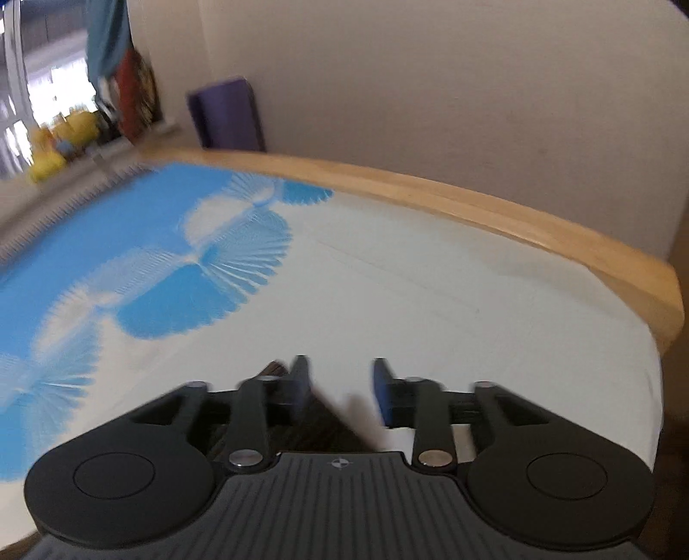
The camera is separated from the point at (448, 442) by 63 millimeters.
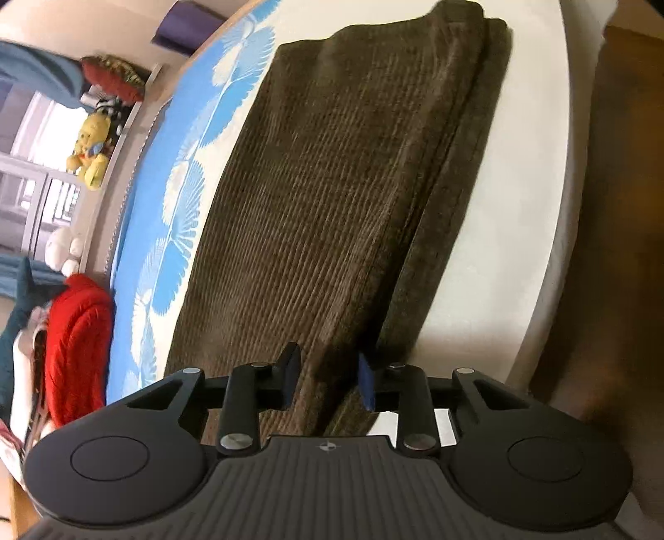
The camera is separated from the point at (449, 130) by 147 millimeters.
